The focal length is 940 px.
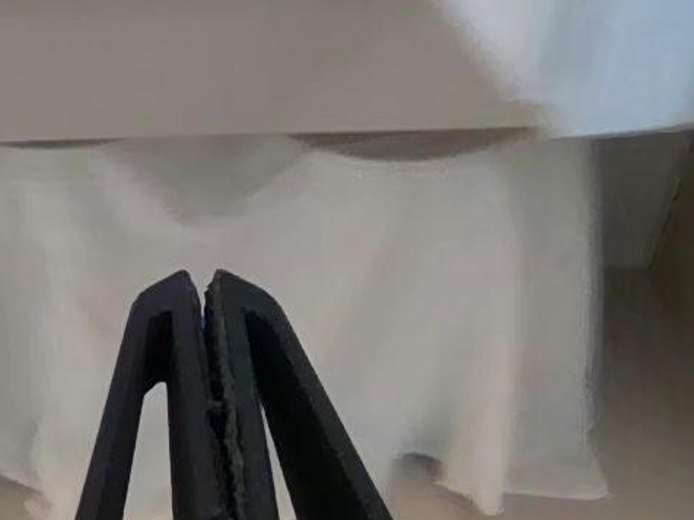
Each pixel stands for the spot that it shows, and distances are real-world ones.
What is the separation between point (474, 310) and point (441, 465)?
16.4 centimetres

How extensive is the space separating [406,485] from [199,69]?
465mm

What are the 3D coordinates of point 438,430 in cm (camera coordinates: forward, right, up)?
(80.9, 7.1, -14.1)

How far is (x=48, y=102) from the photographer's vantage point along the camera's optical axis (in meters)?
0.492

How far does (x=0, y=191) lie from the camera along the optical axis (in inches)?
25.59

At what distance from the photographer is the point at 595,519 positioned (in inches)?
32.83

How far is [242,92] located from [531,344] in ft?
1.172

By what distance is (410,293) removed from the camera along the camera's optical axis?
721mm

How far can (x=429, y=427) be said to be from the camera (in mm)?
808

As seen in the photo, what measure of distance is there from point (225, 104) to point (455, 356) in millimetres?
332

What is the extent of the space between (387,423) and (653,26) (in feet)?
1.792

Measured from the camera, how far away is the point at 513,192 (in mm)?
688

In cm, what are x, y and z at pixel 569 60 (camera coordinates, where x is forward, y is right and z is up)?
(28.6, 5.8, 5.4)

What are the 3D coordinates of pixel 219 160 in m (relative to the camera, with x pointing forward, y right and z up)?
(0.664, -0.090, 0.069)

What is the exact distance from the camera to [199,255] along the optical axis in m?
0.690

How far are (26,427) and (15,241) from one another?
0.188 metres

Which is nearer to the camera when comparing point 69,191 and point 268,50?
point 268,50

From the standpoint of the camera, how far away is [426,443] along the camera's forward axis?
821 mm

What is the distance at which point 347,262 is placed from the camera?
0.698m
